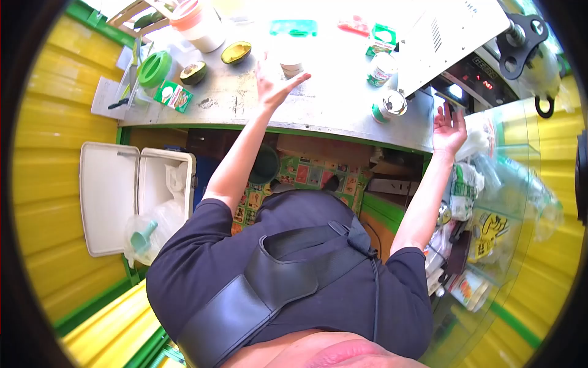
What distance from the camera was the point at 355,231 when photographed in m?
0.27

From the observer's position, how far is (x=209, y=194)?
376mm

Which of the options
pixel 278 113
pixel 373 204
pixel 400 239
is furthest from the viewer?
pixel 373 204

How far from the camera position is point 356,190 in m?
1.41

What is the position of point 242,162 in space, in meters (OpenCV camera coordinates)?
(-0.127, -0.033, 0.390)

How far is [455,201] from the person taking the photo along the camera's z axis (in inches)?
18.93

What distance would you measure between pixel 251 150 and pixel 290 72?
23.8cm

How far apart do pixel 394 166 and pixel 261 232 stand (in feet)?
3.64

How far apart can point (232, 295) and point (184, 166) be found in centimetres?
71.5

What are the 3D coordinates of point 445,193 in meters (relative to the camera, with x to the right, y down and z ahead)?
(0.510, 0.056, 0.530)

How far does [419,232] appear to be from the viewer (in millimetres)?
351

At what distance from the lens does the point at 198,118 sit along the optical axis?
1.727 ft

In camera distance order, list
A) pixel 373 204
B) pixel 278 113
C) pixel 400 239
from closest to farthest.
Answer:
pixel 400 239
pixel 278 113
pixel 373 204

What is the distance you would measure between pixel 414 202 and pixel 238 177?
16.22 inches

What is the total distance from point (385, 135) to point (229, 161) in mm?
437

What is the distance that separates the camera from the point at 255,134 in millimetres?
397

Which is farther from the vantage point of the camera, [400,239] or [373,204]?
[373,204]

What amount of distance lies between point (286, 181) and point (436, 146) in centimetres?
115.5

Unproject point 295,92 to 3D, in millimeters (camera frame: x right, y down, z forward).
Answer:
(-18, -252, 518)

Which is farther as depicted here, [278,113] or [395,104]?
[278,113]

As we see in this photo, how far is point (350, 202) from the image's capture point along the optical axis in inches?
54.88

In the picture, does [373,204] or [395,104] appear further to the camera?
[373,204]

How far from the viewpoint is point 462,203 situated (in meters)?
0.45
